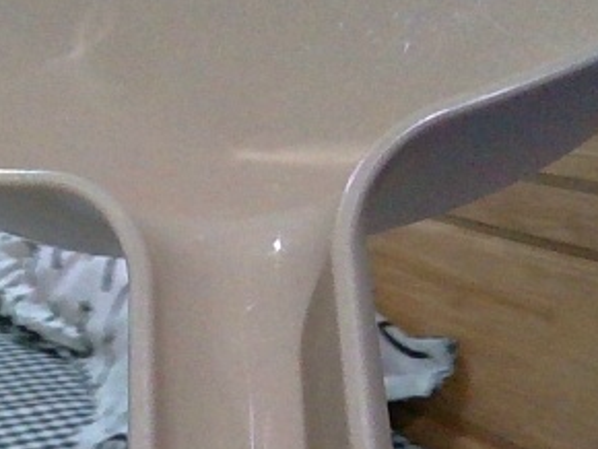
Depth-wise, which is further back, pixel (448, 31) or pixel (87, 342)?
Pixel (87, 342)
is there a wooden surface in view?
yes, on the right side
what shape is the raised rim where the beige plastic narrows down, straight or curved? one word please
curved
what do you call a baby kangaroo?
a joey
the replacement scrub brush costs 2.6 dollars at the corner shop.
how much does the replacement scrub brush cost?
it costs 2.6 dollars.
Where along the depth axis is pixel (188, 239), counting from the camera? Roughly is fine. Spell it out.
Eleven centimetres
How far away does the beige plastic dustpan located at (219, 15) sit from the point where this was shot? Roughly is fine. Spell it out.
Nineteen centimetres
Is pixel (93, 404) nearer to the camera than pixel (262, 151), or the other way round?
Pixel (262, 151)
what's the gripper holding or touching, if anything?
no gripper fingers are visible, so i can't see it holding or touching anything.
